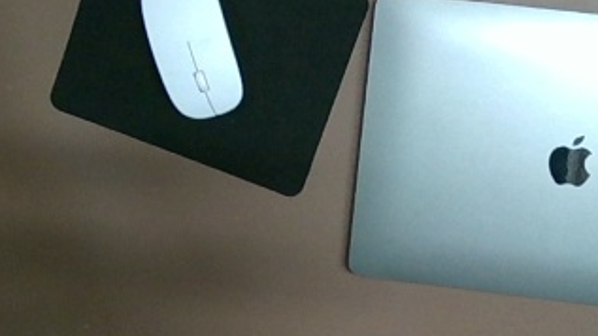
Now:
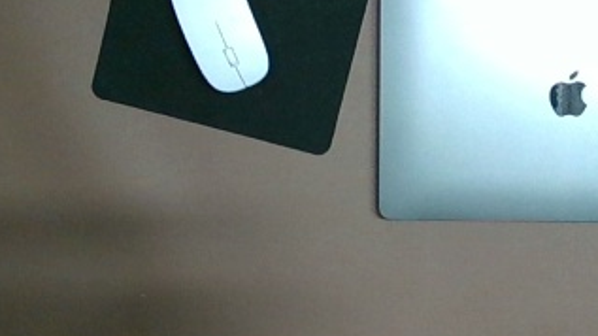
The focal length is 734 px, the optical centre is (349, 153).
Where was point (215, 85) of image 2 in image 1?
[183, 110]
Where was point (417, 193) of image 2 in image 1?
[392, 250]
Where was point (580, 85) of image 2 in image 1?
[584, 152]
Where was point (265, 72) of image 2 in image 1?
[237, 101]
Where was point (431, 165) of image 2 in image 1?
[410, 221]
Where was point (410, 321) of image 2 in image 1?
out of view
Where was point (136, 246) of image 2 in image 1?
[83, 272]
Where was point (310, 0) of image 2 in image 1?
[295, 27]
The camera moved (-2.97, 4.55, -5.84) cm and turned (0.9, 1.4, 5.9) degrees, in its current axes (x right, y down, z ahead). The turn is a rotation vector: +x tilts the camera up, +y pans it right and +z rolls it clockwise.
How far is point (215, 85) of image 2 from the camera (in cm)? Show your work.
In image 1: (183, 110)
Lens distortion: small
Corrected for the turn = (183, 110) rotated by (-0.9, -1.4, -5.9) degrees = (161, 140)
Disparity in y = 140 - 85 = 55 px
Pixels from centre = 140 - 153 = -13 px
Depth = (focal length × move down - pixels from centre × move ahead) / disparity = (734 × 4.55 - (-13) × (-5.84)) / 55 = (3339.7 - 75.92) / 55 = 3263.78 / 55 = 59.3 cm
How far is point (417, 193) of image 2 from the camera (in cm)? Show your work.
In image 1: (392, 250)
Lens distortion: small
Corrected for the turn = (392, 250) rotated by (-0.9, -1.4, -5.9) degrees = (384, 258)
Disparity in y = 258 - 193 = 65 px
Pixels from centre = 258 - 153 = 105 px
Depth = (focal length × move down - pixels from centre × move ahead) / disparity = (734 × 4.55 - 105 × (-5.84)) / 65 = (3339.7 - (-613.2)) / 65 = 3952.9 / 65 = 60.8 cm
